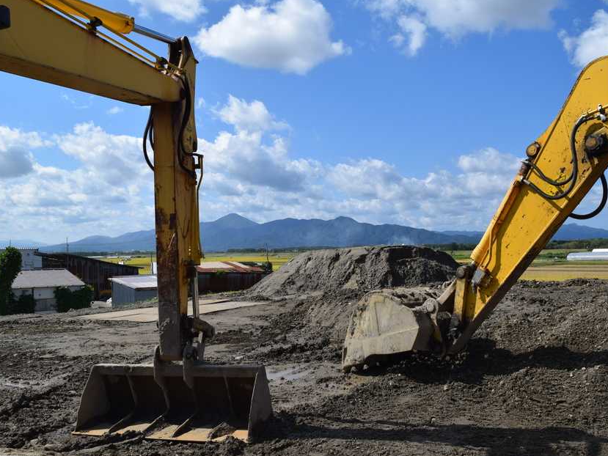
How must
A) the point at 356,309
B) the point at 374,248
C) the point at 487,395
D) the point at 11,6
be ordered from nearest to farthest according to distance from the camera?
the point at 11,6 → the point at 487,395 → the point at 356,309 → the point at 374,248

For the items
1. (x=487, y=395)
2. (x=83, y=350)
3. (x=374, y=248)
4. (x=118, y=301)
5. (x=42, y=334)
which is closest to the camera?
(x=487, y=395)

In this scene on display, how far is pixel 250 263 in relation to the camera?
158 ft

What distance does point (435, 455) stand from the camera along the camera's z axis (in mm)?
5186

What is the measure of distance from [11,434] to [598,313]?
7804 millimetres

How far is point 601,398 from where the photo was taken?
6240mm

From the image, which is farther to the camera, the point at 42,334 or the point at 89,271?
the point at 89,271

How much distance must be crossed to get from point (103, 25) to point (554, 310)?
26.8ft

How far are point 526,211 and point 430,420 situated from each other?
8.50 ft

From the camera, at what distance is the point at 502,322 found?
9.48 meters

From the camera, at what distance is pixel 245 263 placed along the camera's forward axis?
47075 mm

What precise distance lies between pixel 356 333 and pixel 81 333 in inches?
366

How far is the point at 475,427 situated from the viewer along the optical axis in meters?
5.90

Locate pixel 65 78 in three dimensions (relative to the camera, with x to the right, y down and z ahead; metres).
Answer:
(-2.02, -1.26, 5.09)

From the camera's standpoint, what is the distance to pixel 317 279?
24034 millimetres

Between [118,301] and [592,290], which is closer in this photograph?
[592,290]

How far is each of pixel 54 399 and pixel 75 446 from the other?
95.8 inches

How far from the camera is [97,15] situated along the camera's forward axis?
5.85 meters

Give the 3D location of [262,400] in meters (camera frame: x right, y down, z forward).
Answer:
(-0.40, 1.70, 5.86)

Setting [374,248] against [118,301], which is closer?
[374,248]

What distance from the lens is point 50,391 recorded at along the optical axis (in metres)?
8.23

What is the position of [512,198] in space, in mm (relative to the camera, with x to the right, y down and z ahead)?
(2433, -347, 6919)

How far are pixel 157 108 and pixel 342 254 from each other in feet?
62.5
